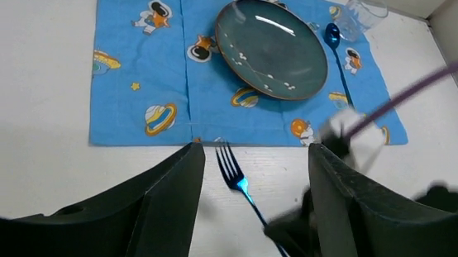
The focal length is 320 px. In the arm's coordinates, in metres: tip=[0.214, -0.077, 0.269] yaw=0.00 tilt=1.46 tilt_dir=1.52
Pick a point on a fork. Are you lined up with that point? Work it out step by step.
Fork: at (230, 170)
Spot straight below the gripper: (157, 244)
Gap right in the picture: about 0.079 m
Gap up in the picture: about 0.100 m
Picture right, in the arm's axes = (cos(yaw), sin(yaw)) = (cos(0.00), sin(0.00)) = (1.000, 0.000)
Picture up, in the arm's axes = (-sin(yaw), cos(yaw)) = (0.000, 1.000)
Move = gap right * picture right + gap up * picture up = 0.079 * (1.000, 0.000) + 0.100 * (0.000, 1.000) = (0.079, 0.100) m
Target = tip + move = (0.214, -0.077) + (0.079, 0.100) = (0.293, 0.023) m
Length of the move = sqrt(0.079^2 + 0.100^2) = 0.127 m
Lined up (within 0.02 m)? 0.127 >= 0.02, so no
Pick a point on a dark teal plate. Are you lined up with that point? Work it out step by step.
Dark teal plate: at (265, 43)
Spot straight below the gripper: (157, 244)
Gap right in the picture: about 0.127 m
Gap up in the picture: about 0.346 m
Picture right, in the arm's axes = (cos(yaw), sin(yaw)) = (cos(0.00), sin(0.00)) = (1.000, 0.000)
Picture up, in the arm's axes = (-sin(yaw), cos(yaw)) = (0.000, 1.000)
Move = gap right * picture right + gap up * picture up = 0.127 * (1.000, 0.000) + 0.346 * (0.000, 1.000) = (0.127, 0.346) m
Target = tip + move = (0.214, -0.077) + (0.127, 0.346) = (0.341, 0.269) m
Length of the move = sqrt(0.127^2 + 0.346^2) = 0.369 m
Lined up (within 0.02 m)? 0.369 >= 0.02, so no
